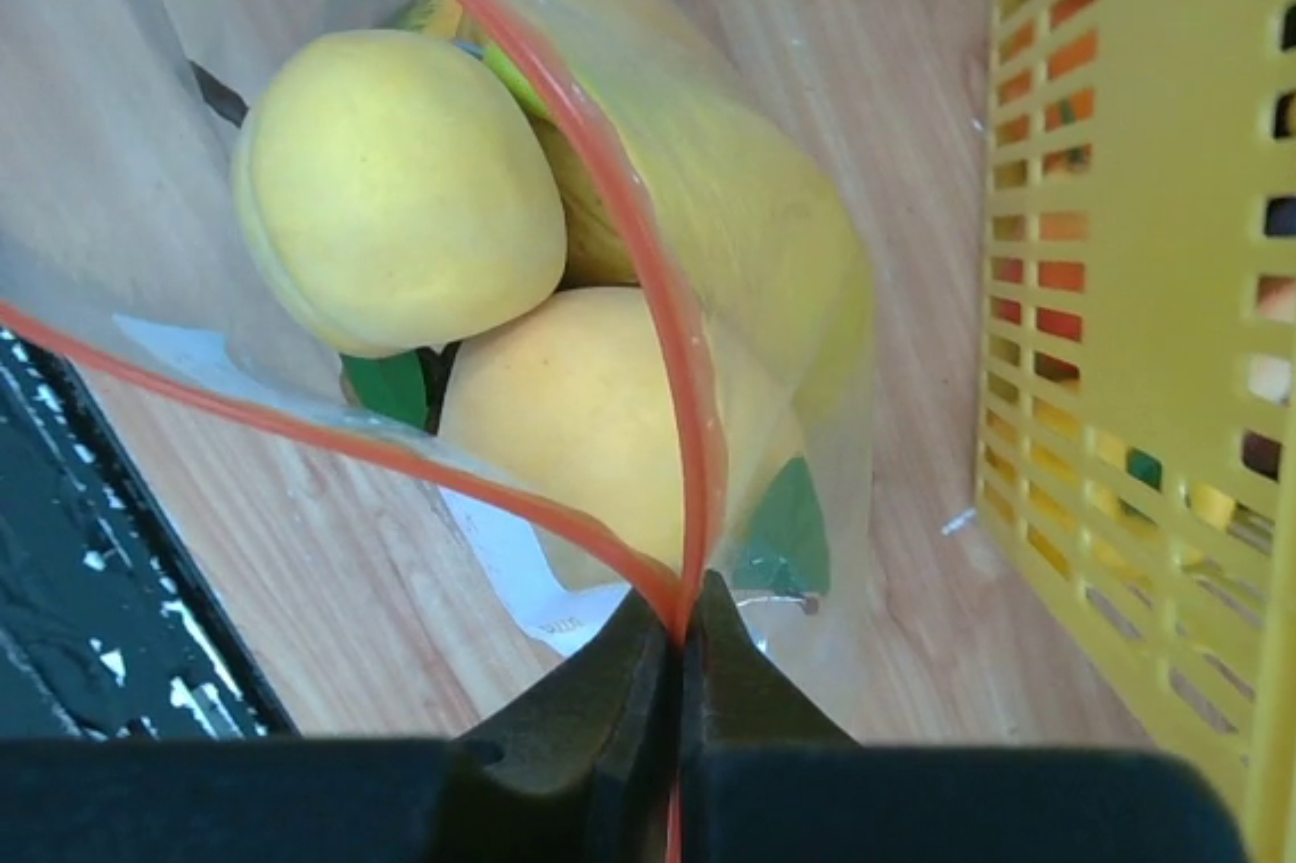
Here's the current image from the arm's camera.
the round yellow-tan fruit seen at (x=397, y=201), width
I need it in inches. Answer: 2.1 inches
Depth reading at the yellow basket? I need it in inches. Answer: 7.5 inches
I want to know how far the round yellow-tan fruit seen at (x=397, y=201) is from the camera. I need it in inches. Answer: 5.9 inches
